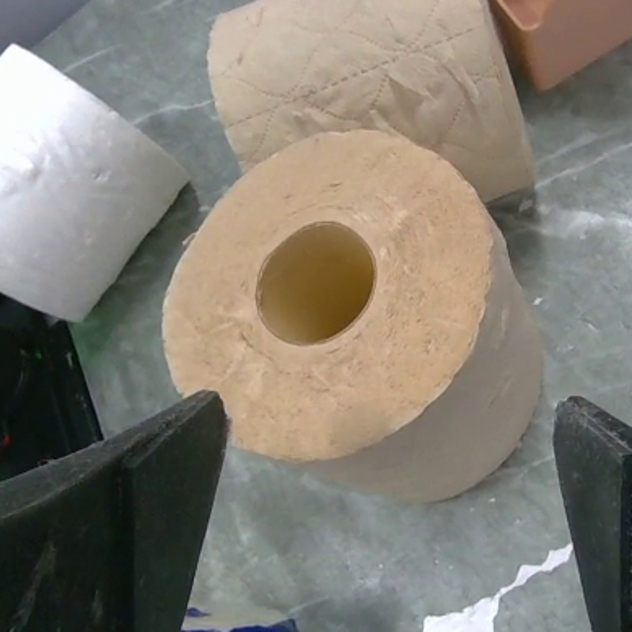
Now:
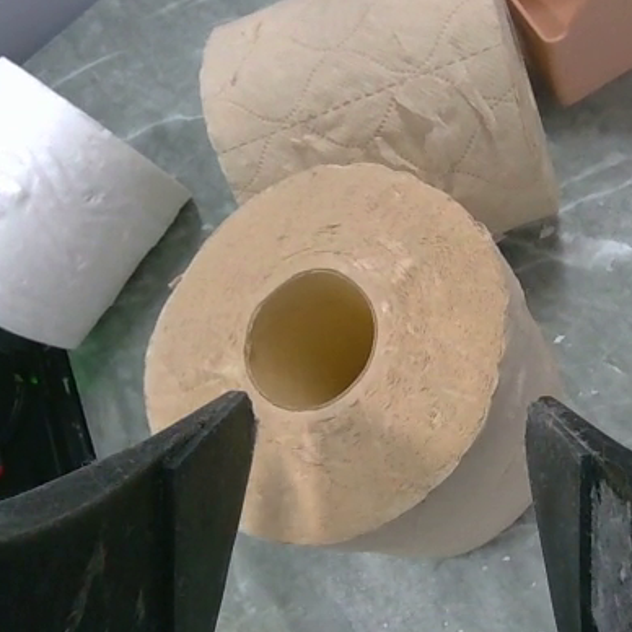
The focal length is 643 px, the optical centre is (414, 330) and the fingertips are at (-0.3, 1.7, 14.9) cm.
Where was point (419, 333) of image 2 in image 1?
[414, 273]
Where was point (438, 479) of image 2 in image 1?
[434, 395]
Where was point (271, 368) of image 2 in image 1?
[280, 310]
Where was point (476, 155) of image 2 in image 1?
[461, 126]
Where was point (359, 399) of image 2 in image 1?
[361, 332]
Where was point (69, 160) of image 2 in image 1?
[78, 140]
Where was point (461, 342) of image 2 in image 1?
[452, 279]
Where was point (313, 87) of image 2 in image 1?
[313, 65]
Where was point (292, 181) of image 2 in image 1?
[296, 147]
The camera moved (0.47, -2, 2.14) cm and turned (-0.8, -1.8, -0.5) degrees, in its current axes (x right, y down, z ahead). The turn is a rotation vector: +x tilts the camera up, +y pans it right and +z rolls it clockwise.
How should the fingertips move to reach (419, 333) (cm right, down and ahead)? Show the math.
Same point in image 1: (414, 273)
Lens distortion: small
With the camera's turn undone = (414, 273) rotated by (0.8, 1.8, 0.5) degrees = (435, 264)
Disparity in y = 264 - 333 = -69 px
Pixels from centre = 264 - 330 = -66 px
Depth = (focal length · move down - pixels from centre · move ahead) / disparity = (643 · (-2) - (-66) · 2.14) / (-69) = (-1286 - (-141.24)) / (-69) = -1144.76 / (-69) = 16.6 cm
Right of the camera = (x - centre x) · depth / focal length = (419 - 414) · 16.6 / 643 = 0.1 cm
Down from the camera = (y - centre y) · depth / focal length = (333 - 330) · 16.6 / 643 = 0.1 cm
Offset = (right, down, depth) - fingertips = (0.1, 0.1, 16.6) - (-0.3, 1.7, 14.9) = (0.4, -1.6, 1.7) cm
Between the fingers? no
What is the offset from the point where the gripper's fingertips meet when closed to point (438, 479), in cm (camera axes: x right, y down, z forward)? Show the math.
Same point in image 1: (434, 395)
Lens distortion: small
With the camera's turn undone = (434, 395) rotated by (0.8, 1.8, 0.5) degrees = (454, 386)
Disparity in y = 386 - 479 = -93 px
Pixels from centre = 386 - 330 = 56 px
Depth = (focal length · move down - pixels from centre · move ahead) / disparity = (643 · (-2) - 56 · 2.14) / (-93) = (-1286 - 119.84) / (-93) = -1405.84 / (-93) = 15.1 cm
Right of the camera = (x - centre x) · depth / focal length = (438 - 414) · 15.1 / 643 = 0.6 cm
Down from the camera = (y - centre y) · depth / focal length = (479 - 330) · 15.1 / 643 = 3.5 cm
Offset = (right, down, depth) - fingertips = (0.6, 3.5, 15.1) - (-0.3, 1.7, 14.9) = (0.9, 1.8, 0.2) cm
Between the fingers? maybe
